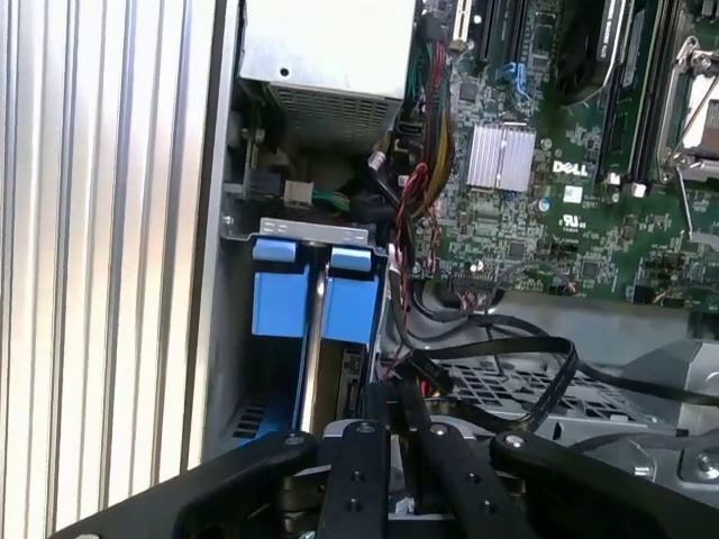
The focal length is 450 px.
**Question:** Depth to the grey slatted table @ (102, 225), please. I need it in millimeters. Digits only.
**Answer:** 336

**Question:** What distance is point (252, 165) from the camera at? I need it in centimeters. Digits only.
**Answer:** 19.4

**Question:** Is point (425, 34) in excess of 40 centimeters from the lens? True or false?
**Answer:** false

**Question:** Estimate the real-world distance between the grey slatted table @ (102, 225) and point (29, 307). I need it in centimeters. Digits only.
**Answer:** 8.8

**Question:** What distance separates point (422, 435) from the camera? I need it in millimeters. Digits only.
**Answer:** 115

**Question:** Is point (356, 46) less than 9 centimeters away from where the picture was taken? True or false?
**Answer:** false

